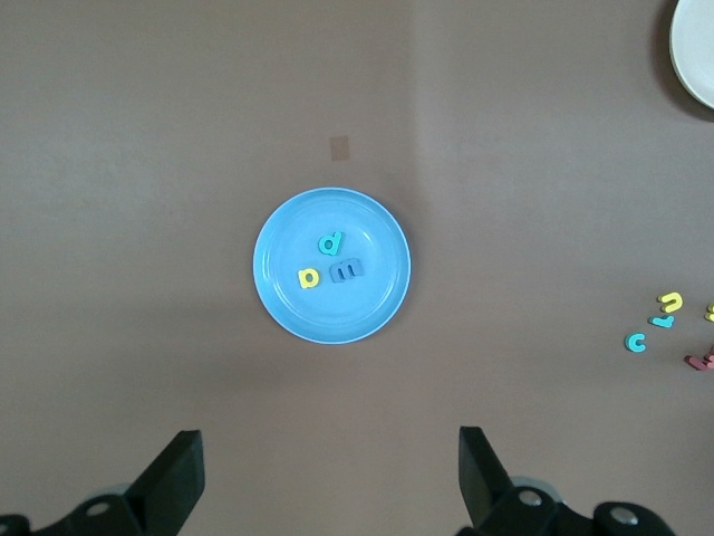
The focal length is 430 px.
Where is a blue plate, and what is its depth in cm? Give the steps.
Pixel: (330, 259)
Opposite edges: (253, 265), (409, 265)
Size in the image = 409 − 253 = 156 px
Actual size ≈ 19.8 cm
Depth = focal length × actual size / size in the image = 430 × 19.8 / 156 = 54.6 cm
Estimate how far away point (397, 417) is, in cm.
58.9
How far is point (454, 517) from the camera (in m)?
0.605
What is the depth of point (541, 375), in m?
0.578
